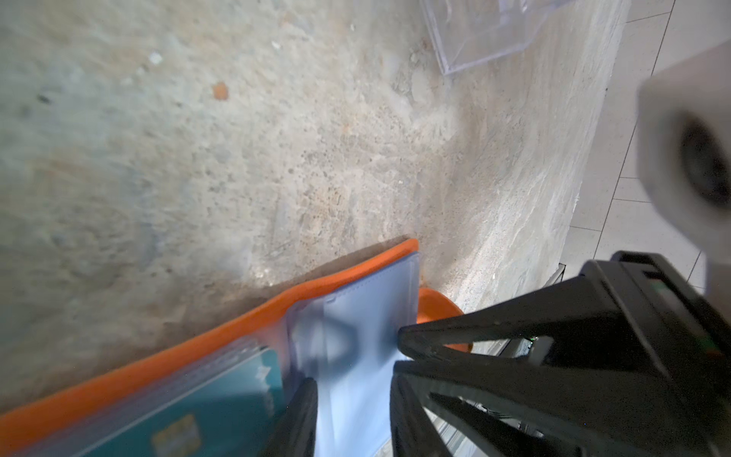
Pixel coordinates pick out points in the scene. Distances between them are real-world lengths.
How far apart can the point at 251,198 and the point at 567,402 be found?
0.342 feet

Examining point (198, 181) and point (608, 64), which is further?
point (608, 64)

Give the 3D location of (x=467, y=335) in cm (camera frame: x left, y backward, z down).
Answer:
(-4.7, -10.5, 3.6)

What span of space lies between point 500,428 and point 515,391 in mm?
36

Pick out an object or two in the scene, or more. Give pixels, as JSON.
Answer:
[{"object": "clear rack", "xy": [486, 35]}]

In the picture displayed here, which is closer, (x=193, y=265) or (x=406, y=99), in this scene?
(x=193, y=265)

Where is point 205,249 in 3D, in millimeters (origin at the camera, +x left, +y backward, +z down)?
(38, -66, 1)

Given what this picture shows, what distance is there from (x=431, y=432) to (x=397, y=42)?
0.387 feet

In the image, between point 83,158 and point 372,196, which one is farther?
point 372,196

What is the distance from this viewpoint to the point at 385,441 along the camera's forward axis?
139 mm

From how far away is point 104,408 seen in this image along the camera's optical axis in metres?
0.055

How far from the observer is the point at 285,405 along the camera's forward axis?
0.265ft

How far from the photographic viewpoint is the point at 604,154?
0.476 meters

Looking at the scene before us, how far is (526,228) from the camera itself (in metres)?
0.280

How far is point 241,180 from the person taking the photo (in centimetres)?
6.8

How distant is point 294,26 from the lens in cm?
6.8

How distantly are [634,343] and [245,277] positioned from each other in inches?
4.75

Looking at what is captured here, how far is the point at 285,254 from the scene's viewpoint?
82 mm
